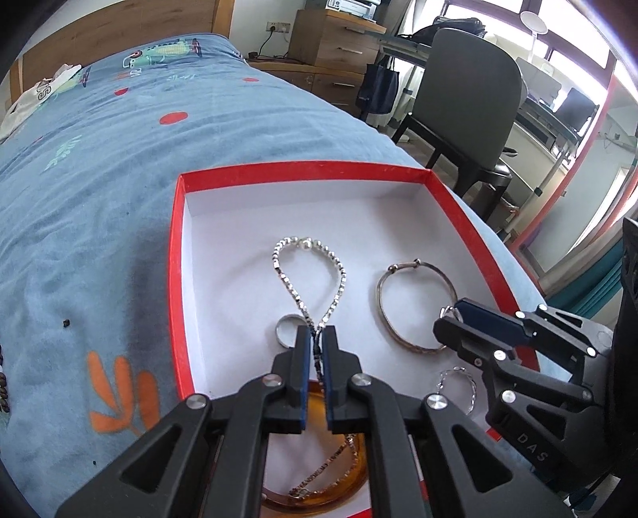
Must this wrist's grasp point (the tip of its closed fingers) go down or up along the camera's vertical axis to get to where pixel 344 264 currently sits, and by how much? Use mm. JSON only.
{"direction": "up", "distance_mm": 37}

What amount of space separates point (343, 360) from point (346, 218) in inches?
4.76

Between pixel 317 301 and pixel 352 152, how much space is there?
0.624 feet

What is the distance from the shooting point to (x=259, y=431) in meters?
0.056

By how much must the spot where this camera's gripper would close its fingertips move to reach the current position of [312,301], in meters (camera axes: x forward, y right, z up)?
(0.013, -0.002, 0.015)

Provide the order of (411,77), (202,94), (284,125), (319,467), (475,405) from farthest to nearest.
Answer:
(411,77), (202,94), (284,125), (475,405), (319,467)

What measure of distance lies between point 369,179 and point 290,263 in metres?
0.095

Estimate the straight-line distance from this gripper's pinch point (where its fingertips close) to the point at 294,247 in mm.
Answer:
59

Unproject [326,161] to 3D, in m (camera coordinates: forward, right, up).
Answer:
(0.161, 0.008, 0.075)

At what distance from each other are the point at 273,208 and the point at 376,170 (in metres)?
0.087

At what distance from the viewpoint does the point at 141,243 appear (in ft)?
0.447

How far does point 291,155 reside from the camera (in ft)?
0.737

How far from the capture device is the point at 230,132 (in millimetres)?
238

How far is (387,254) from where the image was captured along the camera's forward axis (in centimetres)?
17.6

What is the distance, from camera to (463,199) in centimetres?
131.8

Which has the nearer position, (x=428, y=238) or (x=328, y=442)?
(x=328, y=442)

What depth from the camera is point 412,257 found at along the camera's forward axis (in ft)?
0.586

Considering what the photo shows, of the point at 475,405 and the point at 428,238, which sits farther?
the point at 428,238

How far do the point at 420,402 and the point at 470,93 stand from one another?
900 millimetres

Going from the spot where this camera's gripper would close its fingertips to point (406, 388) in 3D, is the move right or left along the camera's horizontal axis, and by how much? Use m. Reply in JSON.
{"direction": "right", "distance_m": 0.054}

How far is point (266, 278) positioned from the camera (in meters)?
0.145

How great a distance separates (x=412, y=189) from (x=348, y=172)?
0.222 ft

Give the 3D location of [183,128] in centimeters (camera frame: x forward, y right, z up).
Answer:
(23.6, -16.5, 17.3)

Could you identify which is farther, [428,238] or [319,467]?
[428,238]

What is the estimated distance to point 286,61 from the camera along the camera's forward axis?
3.608ft

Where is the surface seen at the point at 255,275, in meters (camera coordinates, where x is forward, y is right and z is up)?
(0.145, -0.036, -0.004)

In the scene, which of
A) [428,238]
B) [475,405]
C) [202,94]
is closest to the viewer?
[475,405]
